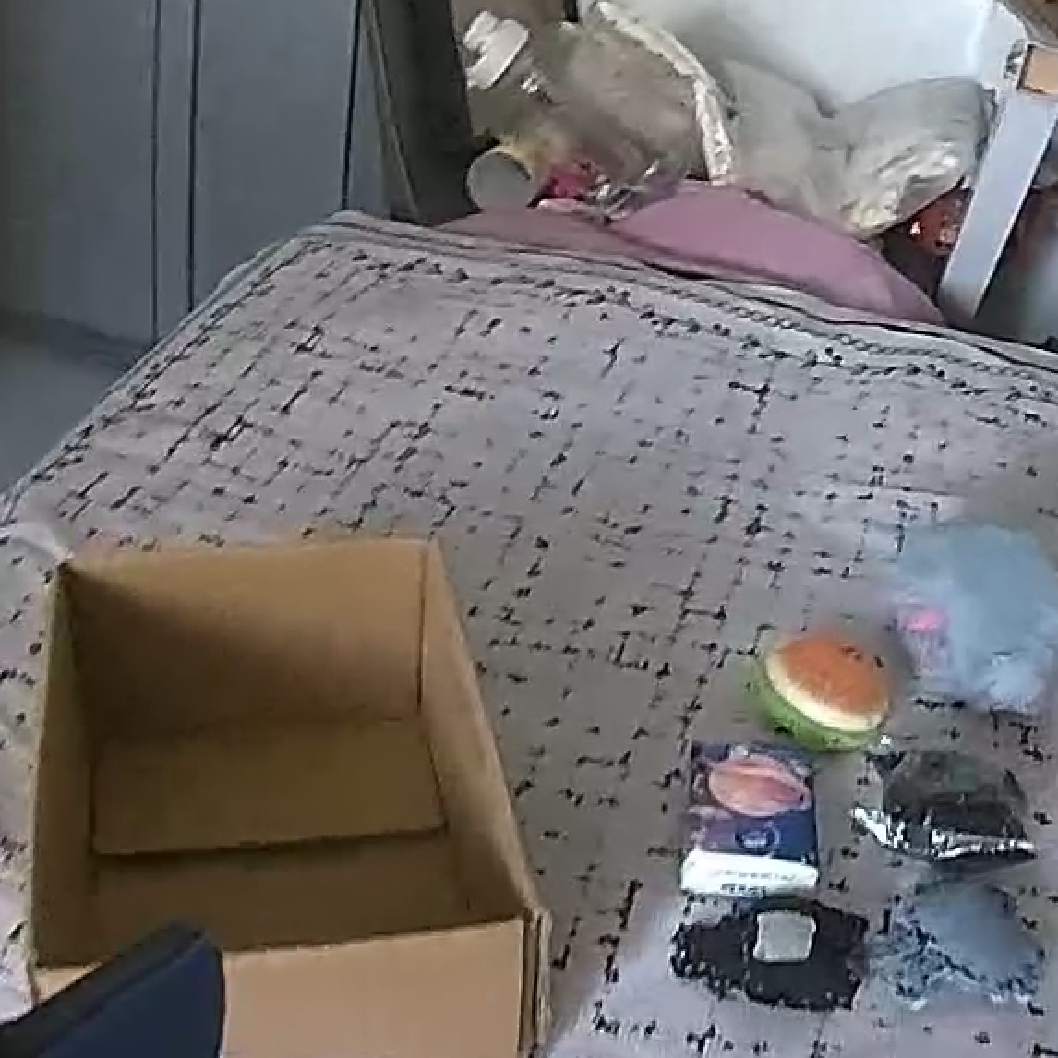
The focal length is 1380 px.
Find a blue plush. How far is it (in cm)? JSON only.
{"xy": [975, 610], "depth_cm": 60.8}
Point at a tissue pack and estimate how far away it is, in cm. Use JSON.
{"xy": [756, 815], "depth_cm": 53.4}
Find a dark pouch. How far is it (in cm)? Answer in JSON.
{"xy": [946, 809], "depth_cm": 53.0}
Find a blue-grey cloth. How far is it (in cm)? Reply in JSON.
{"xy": [961, 949], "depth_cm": 49.7}
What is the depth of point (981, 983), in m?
0.487
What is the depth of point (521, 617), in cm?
66.2
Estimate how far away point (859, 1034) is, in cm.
48.0
